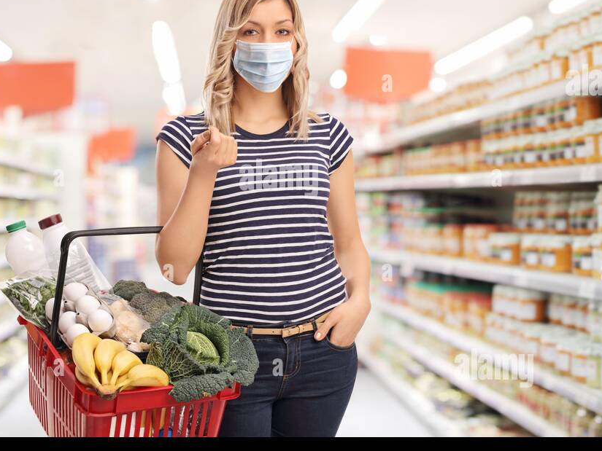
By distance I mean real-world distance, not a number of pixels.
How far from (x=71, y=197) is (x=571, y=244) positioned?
6.19 meters

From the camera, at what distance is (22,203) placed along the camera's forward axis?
670 centimetres

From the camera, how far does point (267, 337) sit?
1273 mm

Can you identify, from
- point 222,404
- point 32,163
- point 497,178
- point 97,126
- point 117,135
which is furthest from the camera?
point 97,126

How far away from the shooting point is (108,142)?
11950 millimetres

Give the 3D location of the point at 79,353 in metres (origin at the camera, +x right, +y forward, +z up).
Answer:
(-0.30, 0.92, -0.17)

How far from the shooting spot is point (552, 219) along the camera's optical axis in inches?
123

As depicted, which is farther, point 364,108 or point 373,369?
point 364,108

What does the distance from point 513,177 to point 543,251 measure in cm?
35

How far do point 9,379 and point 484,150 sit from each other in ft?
12.4

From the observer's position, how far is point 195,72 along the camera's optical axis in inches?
484

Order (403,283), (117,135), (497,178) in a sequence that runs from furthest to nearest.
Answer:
1. (117,135)
2. (403,283)
3. (497,178)

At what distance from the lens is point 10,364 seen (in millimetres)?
5368

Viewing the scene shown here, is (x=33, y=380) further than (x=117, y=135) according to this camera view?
No

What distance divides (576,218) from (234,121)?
2042mm

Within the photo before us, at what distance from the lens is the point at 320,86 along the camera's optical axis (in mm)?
12879

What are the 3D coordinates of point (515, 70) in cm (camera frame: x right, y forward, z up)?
(99, 320, 72)

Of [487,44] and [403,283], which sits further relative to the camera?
[487,44]

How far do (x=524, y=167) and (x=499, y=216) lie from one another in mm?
1275

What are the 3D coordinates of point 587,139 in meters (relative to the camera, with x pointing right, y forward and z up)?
(1.10, 2.68, 0.33)

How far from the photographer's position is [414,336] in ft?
15.6

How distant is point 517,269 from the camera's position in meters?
3.20

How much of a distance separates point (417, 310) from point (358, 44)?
274 inches
